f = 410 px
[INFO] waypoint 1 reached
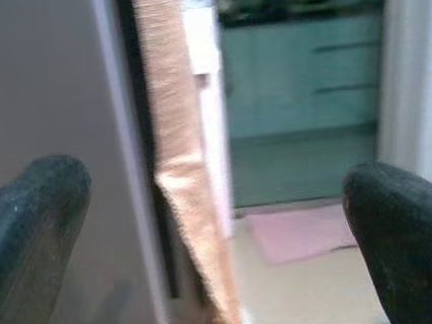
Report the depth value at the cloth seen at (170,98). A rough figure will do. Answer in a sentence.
In camera coordinates, the cloth seen at (170,98) has a depth of 265 millimetres.

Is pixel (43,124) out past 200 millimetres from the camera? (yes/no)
yes

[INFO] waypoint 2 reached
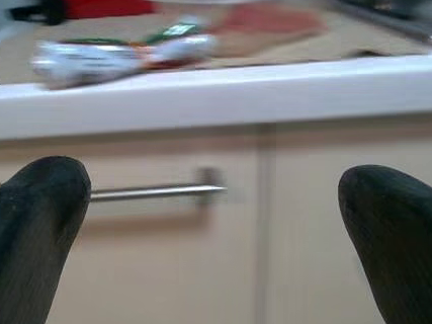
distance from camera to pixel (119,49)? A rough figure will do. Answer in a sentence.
Along the camera's viewing axis, pixel (119,49) is 336 millimetres out.

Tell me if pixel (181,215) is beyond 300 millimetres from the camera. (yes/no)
yes

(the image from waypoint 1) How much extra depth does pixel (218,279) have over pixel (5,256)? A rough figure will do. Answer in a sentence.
Along the optical axis, pixel (218,279) is offset behind pixel (5,256) by 254 millimetres.

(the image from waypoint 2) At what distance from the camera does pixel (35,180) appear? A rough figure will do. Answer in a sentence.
From the lens, pixel (35,180) is about 80 millimetres away.

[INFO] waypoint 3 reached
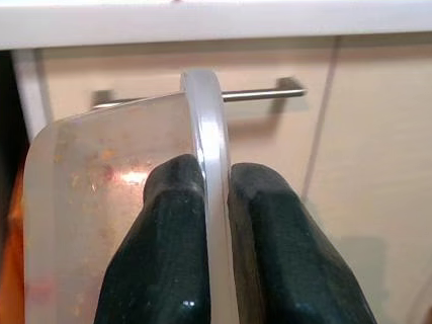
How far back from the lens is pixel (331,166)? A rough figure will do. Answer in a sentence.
Relative to the camera, pixel (331,166) sits at a depth of 513 millimetres.

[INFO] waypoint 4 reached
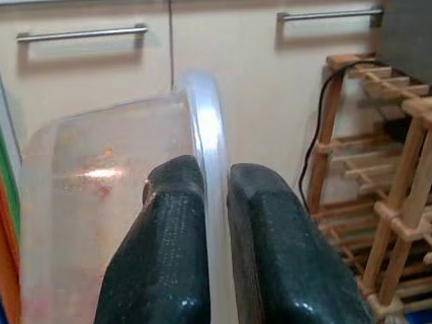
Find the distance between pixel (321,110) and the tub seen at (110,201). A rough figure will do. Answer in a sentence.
The distance of pixel (321,110) from the tub seen at (110,201) is about 743 millimetres.

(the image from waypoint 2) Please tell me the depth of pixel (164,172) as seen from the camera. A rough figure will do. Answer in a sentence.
Pixel (164,172) is at a depth of 381 millimetres.

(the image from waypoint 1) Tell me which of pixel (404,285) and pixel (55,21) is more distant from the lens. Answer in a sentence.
Of pixel (404,285) and pixel (55,21), the more distant from the viewpoint is pixel (55,21).

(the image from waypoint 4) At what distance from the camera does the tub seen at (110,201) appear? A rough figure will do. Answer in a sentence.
From the look of it, the tub seen at (110,201) is 134 millimetres from the camera.

